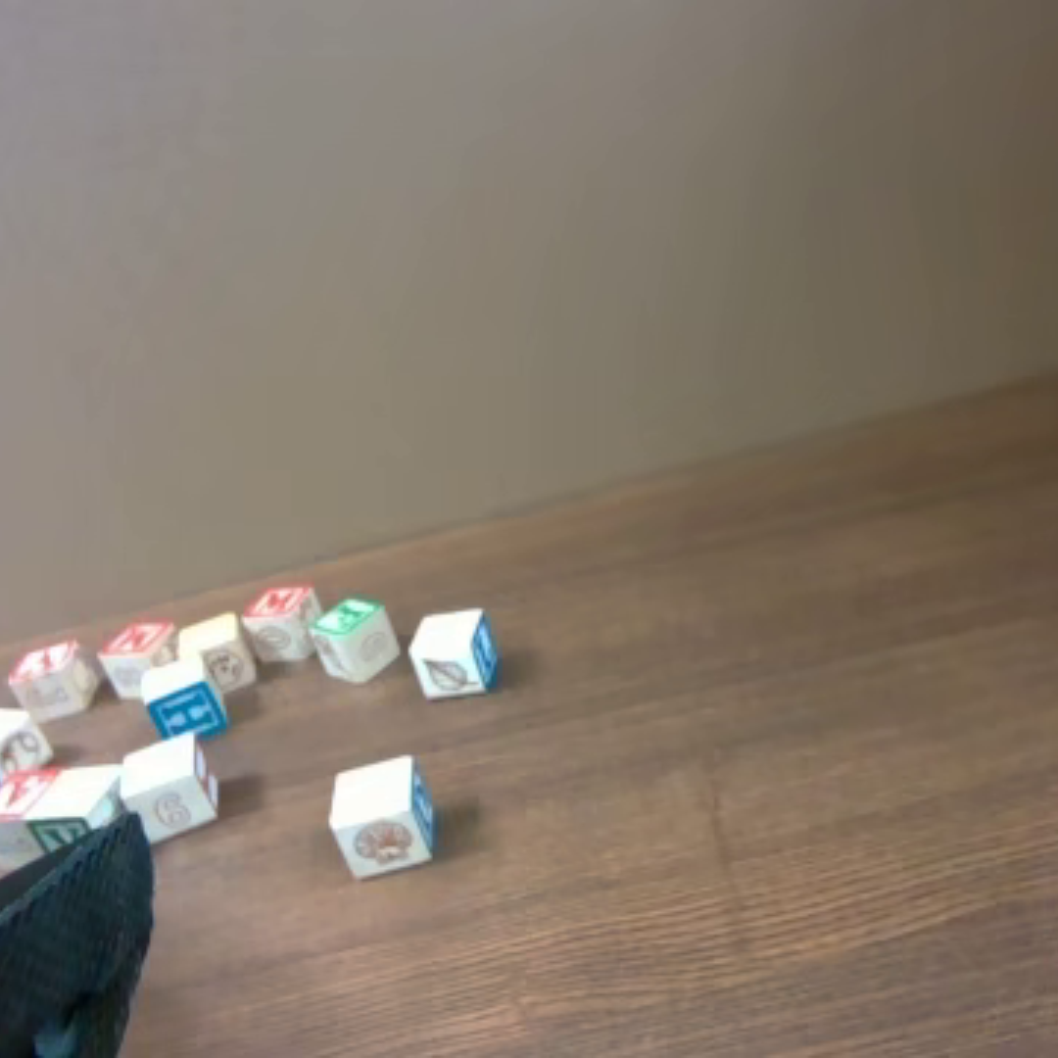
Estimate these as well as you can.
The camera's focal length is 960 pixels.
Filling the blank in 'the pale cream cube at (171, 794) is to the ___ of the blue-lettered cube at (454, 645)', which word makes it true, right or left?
left
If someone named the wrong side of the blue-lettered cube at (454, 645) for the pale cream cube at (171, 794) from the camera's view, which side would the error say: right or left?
right
